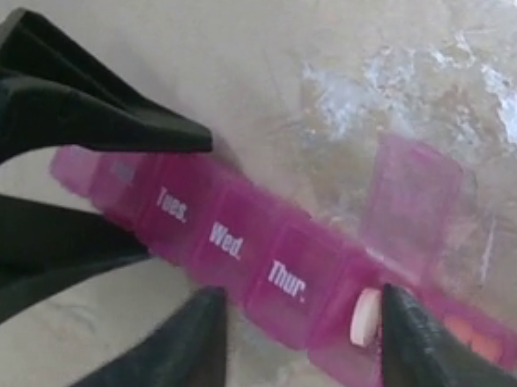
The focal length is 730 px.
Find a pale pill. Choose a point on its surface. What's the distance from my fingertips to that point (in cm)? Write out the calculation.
Where the fingertips would meet: pixel (302, 302), depth: about 14.9 cm
Pale pill: pixel (365, 315), depth: about 23.2 cm
Forward = object depth - fingertip depth = 23.2 - 14.9 = 8.3 cm
Right of the fingertips: about 1.9 cm
Down from the fingertips: about 1.4 cm
Total distance = sqrt(forward^2 + right^2 + down^2) = sqrt(8.3^2 + 1.9^2 + 1.4^2) = 8.6 cm
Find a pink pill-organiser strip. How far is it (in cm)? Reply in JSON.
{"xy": [297, 273], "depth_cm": 23.4}
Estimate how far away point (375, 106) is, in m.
0.251
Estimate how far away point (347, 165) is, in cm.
25.4
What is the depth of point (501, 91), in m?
0.228
